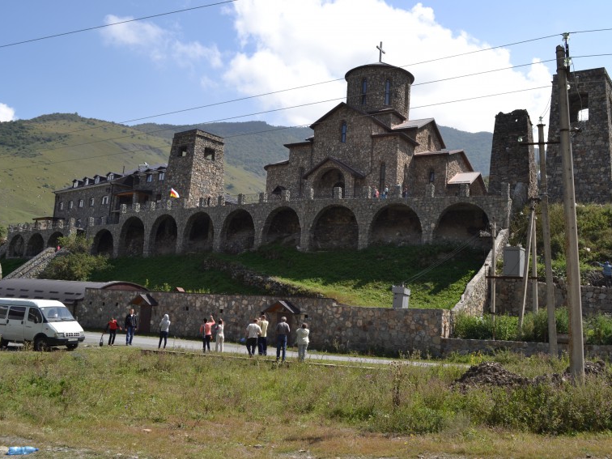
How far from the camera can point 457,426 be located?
9966mm

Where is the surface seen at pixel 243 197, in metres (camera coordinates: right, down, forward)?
(-4.60, -2.38, 41.96)

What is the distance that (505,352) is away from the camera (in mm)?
18567

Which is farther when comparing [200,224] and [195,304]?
[200,224]

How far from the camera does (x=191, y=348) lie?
21.5 meters

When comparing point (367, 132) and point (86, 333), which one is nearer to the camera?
point (86, 333)

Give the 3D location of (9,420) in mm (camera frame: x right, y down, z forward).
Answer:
(-5795, 3731, 11189)

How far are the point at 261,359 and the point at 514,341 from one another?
880 cm

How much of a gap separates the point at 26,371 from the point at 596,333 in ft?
56.6

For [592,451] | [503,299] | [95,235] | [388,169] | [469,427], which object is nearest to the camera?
[592,451]

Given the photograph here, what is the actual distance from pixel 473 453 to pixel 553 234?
23.6m

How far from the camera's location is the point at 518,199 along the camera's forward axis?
36.5 meters

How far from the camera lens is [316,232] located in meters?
39.3

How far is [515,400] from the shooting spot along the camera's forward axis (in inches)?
423

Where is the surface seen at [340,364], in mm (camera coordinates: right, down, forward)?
(984, 3869, 16355)

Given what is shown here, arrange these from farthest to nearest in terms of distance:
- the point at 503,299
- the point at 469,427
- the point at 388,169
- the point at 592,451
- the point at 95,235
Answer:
the point at 95,235 > the point at 388,169 > the point at 503,299 > the point at 469,427 > the point at 592,451

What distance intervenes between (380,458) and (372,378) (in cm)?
527

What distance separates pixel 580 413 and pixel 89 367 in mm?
12649

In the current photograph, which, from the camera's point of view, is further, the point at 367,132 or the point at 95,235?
the point at 95,235

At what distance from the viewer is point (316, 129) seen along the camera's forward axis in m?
45.0

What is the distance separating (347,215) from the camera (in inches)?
1540

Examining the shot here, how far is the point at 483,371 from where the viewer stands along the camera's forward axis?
12.8 m

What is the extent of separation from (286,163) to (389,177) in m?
9.84
